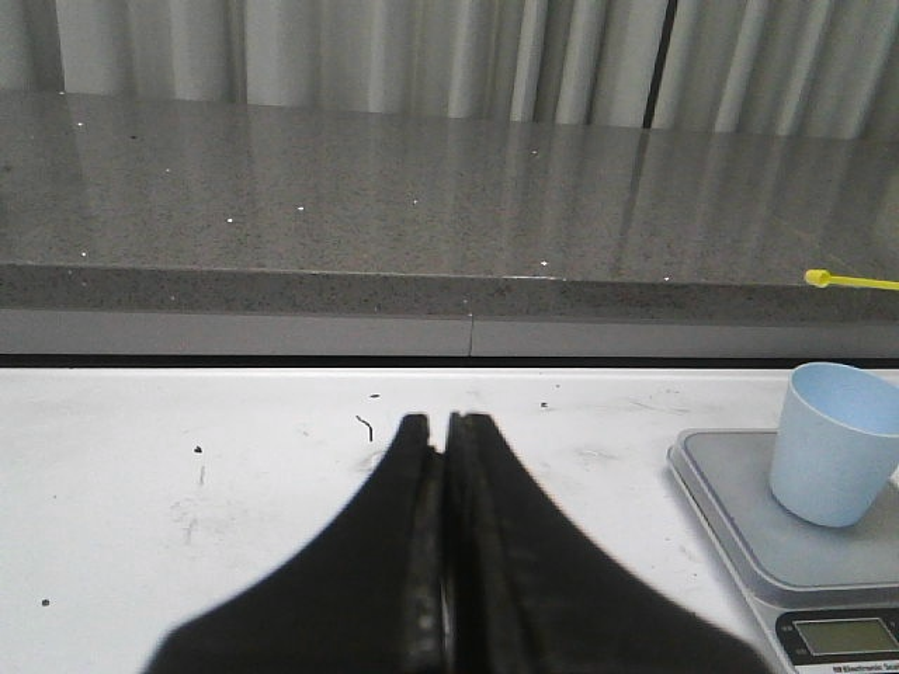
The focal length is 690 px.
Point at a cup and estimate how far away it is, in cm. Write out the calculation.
Pixel: (835, 462)
Opposite edges: (821, 524), (855, 368)
Size in the image = √((855 - 821)² + (524 - 368)²) = 160 px
Physical size ≈ 10.1 cm
Depth = focal length × physical size / size in the image = 690 × 10.1 / 160 = 43.6 cm
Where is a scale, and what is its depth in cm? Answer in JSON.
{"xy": [819, 586], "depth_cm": 39.6}
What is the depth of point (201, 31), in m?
1.037
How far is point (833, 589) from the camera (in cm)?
39.6
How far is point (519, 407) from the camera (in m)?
0.588
